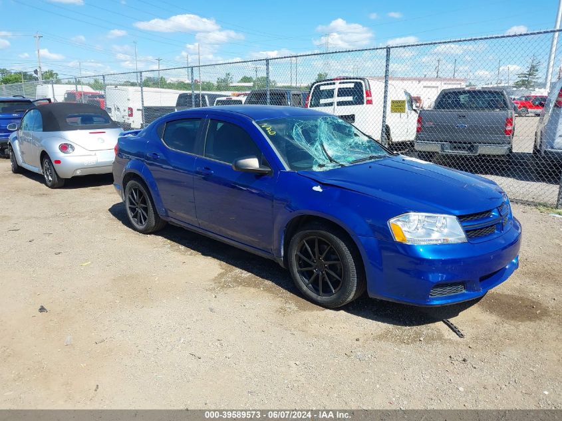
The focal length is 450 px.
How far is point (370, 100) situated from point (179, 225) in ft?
22.8

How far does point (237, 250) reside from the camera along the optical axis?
5242 mm

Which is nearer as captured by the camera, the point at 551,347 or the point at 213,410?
the point at 213,410

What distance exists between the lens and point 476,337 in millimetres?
3363

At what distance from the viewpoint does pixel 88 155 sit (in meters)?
8.14

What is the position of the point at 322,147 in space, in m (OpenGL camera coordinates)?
(0.40, 0.60, -4.29)

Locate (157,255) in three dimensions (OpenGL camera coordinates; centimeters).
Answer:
(-141, -51, -510)

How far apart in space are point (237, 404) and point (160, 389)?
0.51 m

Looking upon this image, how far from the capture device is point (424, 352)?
125 inches

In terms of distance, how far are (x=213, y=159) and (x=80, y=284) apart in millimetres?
1767

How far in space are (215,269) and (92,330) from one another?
1.45m

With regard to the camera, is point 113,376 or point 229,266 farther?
point 229,266

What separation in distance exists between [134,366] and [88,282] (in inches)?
64.0

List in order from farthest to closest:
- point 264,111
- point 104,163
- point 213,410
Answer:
point 104,163 > point 264,111 > point 213,410

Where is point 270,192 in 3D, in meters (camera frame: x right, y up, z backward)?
(-0.09, 0.16, -3.93)

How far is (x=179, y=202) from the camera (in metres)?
4.98

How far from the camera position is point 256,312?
12.3 ft

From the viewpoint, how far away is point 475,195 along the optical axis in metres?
3.60

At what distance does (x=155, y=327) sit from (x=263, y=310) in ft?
2.88

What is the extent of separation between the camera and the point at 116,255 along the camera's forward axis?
510 cm

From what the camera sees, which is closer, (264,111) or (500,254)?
(500,254)

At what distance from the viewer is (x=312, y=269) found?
3.78m

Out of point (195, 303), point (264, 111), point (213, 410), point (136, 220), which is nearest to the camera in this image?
point (213, 410)
